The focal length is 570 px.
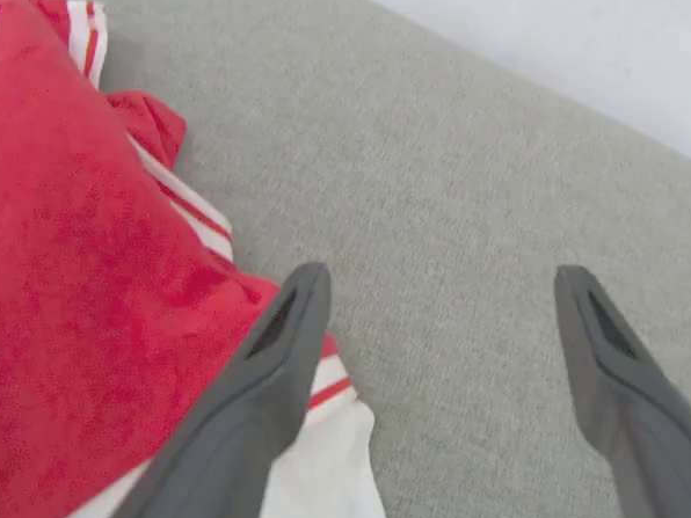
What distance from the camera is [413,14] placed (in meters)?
0.49

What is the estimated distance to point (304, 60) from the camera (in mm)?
328

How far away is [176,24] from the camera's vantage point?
1.035 feet

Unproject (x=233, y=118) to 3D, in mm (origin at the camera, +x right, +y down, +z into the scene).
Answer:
(-54, -69, 289)

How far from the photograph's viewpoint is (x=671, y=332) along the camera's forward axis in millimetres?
292

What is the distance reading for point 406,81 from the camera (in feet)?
1.13

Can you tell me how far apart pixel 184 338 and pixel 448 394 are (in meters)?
0.11

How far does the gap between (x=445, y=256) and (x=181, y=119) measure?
5.46 inches

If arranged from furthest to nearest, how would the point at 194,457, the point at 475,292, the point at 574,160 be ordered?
the point at 574,160 > the point at 475,292 > the point at 194,457

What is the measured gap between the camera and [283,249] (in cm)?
25.6

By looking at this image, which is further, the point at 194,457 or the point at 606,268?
the point at 606,268

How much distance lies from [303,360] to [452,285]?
181 millimetres

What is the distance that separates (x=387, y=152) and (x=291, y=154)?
0.05 meters

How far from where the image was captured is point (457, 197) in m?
0.30

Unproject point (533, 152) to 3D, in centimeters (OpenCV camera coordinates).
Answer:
(11.6, -6.6, 34.1)

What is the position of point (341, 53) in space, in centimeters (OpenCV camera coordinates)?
(-0.3, -12.3, 34.1)

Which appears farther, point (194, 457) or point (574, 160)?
point (574, 160)

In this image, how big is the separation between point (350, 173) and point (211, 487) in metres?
0.23

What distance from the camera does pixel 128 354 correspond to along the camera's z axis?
0.646 feet

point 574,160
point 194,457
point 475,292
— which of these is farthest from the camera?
point 574,160

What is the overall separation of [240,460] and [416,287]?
189 mm

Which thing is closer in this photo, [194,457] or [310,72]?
[194,457]

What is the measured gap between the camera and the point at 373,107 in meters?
0.32
